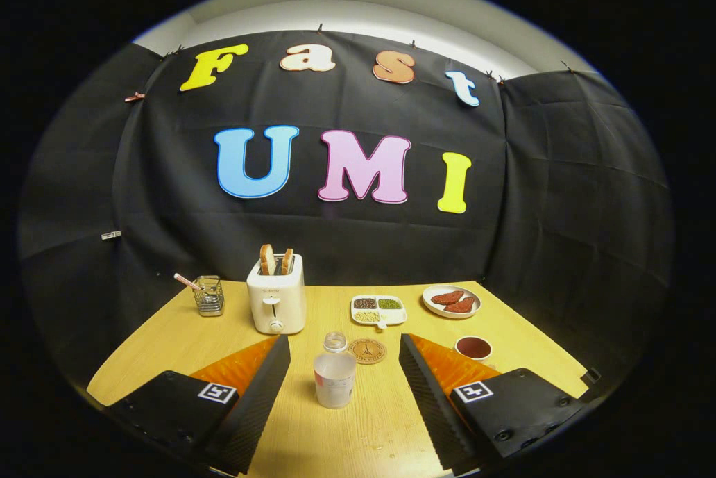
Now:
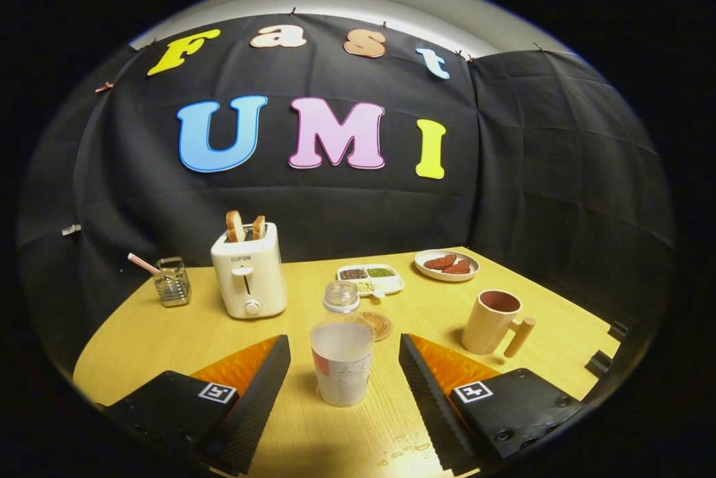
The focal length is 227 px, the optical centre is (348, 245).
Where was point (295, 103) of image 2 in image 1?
[325, 135]
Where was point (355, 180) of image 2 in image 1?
[378, 214]
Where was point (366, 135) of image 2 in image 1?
[391, 170]
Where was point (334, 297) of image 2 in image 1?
[332, 341]
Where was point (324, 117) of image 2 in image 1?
[352, 151]
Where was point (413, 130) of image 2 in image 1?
[438, 164]
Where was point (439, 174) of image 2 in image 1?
[460, 208]
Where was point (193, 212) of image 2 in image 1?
[229, 233]
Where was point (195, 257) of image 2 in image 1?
[230, 272]
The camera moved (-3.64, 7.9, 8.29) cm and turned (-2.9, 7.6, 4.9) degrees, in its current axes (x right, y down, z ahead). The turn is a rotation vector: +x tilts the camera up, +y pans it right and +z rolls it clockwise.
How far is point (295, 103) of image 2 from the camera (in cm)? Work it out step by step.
Match in image 1: (325, 135)
Lens distortion: too large to triangulate
Estimated depth ≈ 63.7 cm
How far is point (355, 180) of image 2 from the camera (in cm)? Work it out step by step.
Match in image 1: (378, 214)
Lens distortion: too large to triangulate
Estimated depth ≈ 79.7 cm
